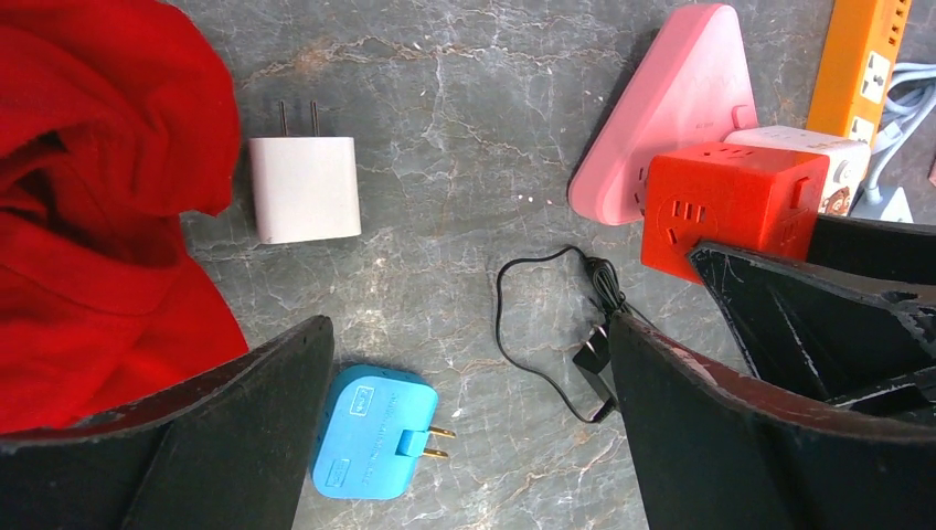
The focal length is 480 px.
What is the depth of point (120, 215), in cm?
15.7
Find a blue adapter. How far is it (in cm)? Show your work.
Location: (381, 402)
Endpoints: (373, 499), (398, 371)
Size in the image = √((398 - 373)² + (499 - 371)²) = 130 px
Real size ≈ 6.8 cm
Depth = focal length × real size / size in the image = 480 × 6.8 / 130 = 25.1 cm
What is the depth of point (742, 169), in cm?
20.2
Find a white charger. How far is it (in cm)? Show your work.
Location: (307, 207)
Endpoints: (253, 175), (355, 166)
Size in the image = √((355 - 253)² + (175 - 166)²) = 102 px
Real size ≈ 4.0 cm
Depth = focal length × real size / size in the image = 480 × 4.0 / 102 = 18.8 cm
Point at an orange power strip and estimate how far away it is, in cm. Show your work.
Location: (862, 54)
Endpoints: (822, 55), (891, 72)
Size in the image = √((891 - 822)² + (72 - 55)²) = 71 px
Real size ≈ 5.5 cm
Depth = focal length × real size / size in the image = 480 × 5.5 / 71 = 37.2 cm
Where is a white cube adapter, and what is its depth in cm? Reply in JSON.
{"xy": [847, 151], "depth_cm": 25.7}
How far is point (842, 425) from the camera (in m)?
0.066
